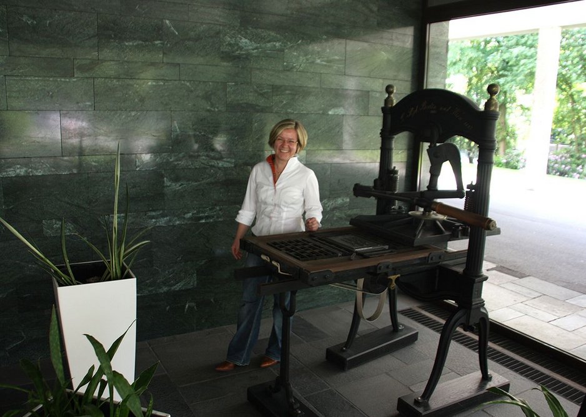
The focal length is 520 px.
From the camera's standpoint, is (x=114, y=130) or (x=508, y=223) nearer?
(x=114, y=130)

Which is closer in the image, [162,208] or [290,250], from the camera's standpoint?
[290,250]

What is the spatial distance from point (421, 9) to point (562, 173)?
1.97 m

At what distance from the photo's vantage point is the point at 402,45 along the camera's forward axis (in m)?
4.71

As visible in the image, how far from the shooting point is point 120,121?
3578 millimetres

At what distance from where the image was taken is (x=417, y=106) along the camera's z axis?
330 cm

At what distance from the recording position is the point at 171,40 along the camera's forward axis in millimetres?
3654

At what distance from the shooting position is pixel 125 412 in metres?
1.78

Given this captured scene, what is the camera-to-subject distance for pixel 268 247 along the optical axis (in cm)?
285

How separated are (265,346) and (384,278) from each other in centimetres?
156

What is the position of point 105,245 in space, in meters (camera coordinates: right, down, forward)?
(-1.32, 0.26, 3.68)

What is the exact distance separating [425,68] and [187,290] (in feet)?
9.41

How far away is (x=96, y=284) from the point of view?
2863 millimetres

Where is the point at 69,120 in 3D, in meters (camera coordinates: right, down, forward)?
(-1.45, -0.57, 3.41)

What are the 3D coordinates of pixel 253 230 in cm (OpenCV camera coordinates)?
(-27, 15, 359)

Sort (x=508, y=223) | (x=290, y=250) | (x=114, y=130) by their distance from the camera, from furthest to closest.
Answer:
(x=508, y=223) > (x=114, y=130) > (x=290, y=250)

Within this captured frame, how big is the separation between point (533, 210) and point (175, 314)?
2891 mm

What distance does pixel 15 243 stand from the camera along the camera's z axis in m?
3.40

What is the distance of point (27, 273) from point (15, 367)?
64 cm

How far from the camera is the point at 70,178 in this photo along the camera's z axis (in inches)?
137

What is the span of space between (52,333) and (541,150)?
11.5ft

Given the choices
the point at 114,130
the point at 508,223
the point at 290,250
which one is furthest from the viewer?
the point at 508,223

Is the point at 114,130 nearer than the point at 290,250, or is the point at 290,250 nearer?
the point at 290,250
